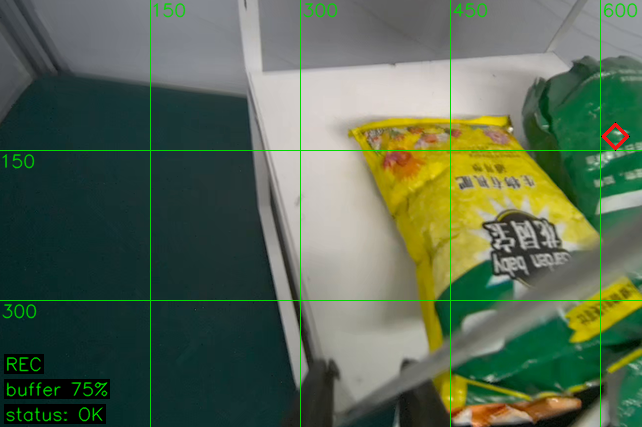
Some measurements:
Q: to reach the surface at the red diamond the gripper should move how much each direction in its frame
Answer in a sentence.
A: In gripper coordinates, the offset from the fingertips to the surface at the red diamond is 0.119 m to the right, 0.039 m up and 0.089 m forward.
